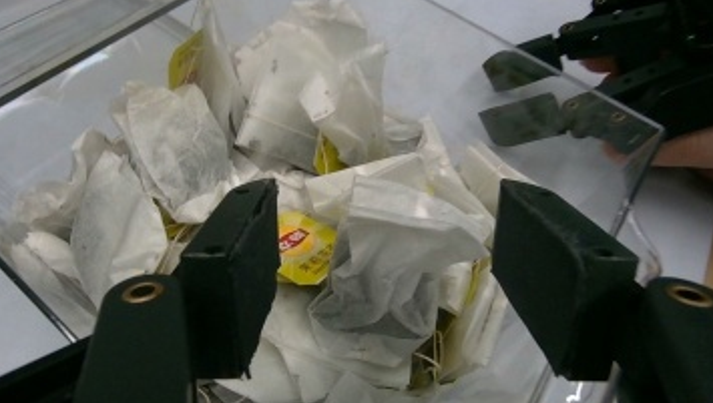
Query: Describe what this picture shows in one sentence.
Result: A black two-jawed gripper is held over a clear plastic container full of white tea bags with yellow tags, with another black gripper visible at the upper right.
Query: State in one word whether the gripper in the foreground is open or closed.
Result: Open
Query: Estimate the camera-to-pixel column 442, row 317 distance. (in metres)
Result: The camera is 0.150 meters from pixel column 442, row 317.
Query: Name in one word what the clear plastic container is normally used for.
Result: Storage
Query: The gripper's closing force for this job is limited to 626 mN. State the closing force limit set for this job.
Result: 626 mN
